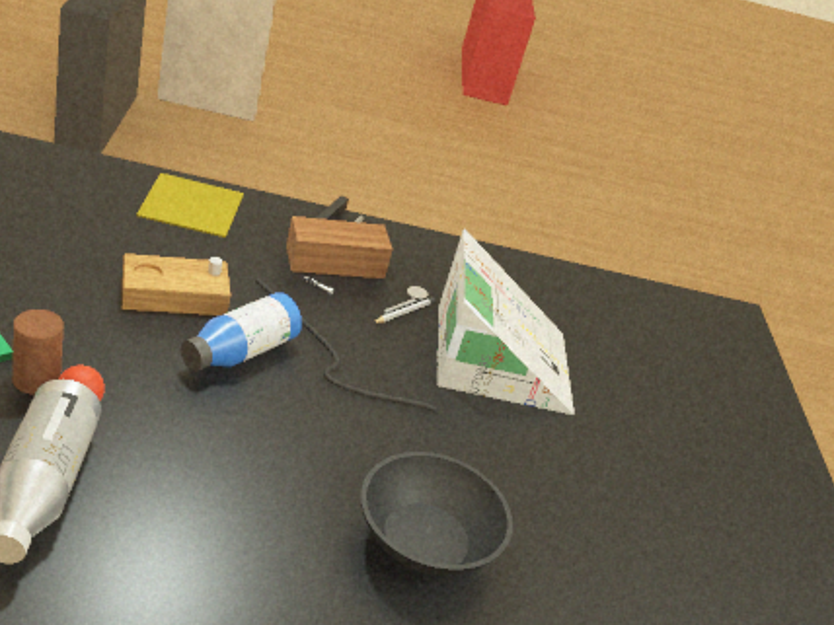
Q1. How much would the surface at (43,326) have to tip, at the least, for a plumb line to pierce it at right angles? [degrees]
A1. Approx. 1 deg

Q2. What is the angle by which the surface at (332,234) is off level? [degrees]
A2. Approx. 1 deg

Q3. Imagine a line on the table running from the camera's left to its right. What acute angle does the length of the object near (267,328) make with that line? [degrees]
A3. Approx. 49 deg

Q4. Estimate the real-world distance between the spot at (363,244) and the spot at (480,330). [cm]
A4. Approx. 21 centimetres

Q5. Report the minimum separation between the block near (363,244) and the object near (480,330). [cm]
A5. Approx. 7 centimetres

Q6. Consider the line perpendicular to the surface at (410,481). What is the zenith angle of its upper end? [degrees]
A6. Approx. 53 deg

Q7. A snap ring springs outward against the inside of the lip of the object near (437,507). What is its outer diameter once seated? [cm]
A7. Approx. 12 centimetres

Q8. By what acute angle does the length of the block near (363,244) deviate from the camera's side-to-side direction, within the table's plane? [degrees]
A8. Approx. 12 deg

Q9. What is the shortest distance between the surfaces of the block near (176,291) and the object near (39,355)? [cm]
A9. Approx. 11 centimetres

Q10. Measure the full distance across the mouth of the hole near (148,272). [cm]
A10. Approx. 3 centimetres

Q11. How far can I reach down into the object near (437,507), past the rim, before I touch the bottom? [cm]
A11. Approx. 3 centimetres

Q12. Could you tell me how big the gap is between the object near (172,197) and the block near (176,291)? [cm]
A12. Approx. 9 centimetres

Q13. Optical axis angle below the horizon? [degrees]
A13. Approx. 34 deg

